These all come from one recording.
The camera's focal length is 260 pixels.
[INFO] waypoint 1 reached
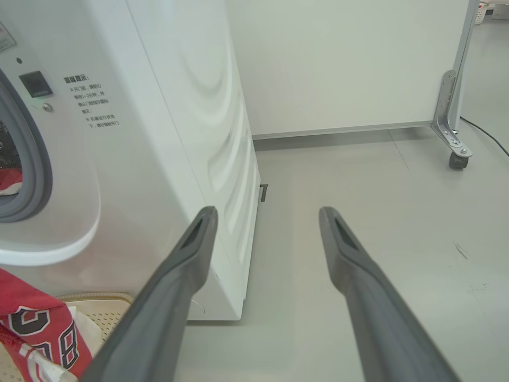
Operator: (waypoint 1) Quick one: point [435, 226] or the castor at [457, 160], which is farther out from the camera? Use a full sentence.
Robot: Between point [435, 226] and the castor at [457, 160], the one that lies farther from the camera is the castor at [457, 160].
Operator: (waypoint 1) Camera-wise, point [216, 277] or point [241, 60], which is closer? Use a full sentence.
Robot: Comparing point [216, 277] with point [241, 60], the nearer to the camera is point [216, 277].
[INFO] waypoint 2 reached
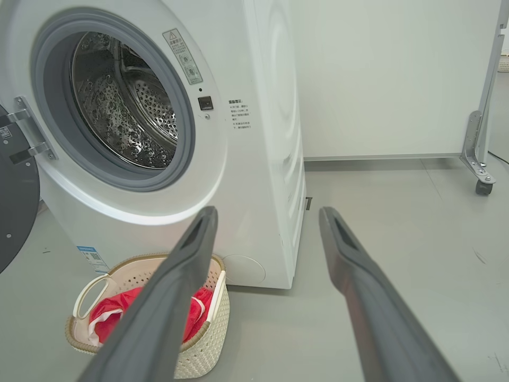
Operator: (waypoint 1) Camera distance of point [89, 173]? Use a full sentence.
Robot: Relative to the camera, point [89, 173] sits at a depth of 0.301 meters.
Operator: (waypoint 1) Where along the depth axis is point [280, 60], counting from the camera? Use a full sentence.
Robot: The depth at point [280, 60] is 0.818 meters.
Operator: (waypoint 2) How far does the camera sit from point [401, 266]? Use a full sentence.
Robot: The camera is separated from point [401, 266] by 0.680 meters.
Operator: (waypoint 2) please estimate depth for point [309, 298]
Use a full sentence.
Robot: The range from the camera to point [309, 298] is 0.640 meters.
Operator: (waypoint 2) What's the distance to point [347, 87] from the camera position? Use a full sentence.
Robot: The estimated depth of point [347, 87] from the camera is 0.984 meters.
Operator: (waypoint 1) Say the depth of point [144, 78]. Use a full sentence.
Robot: Looking through the camera, point [144, 78] is about 0.250 meters away.
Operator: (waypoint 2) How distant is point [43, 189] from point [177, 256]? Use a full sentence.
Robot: Measured in 3D, the distance from point [177, 256] to point [43, 189] is 0.746 meters.
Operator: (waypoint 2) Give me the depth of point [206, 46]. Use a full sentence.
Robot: Seen from the camera, point [206, 46] lies at a depth of 0.391 meters.
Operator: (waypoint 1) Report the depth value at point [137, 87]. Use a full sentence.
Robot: Relative to the camera, point [137, 87] sits at a depth of 0.239 meters.
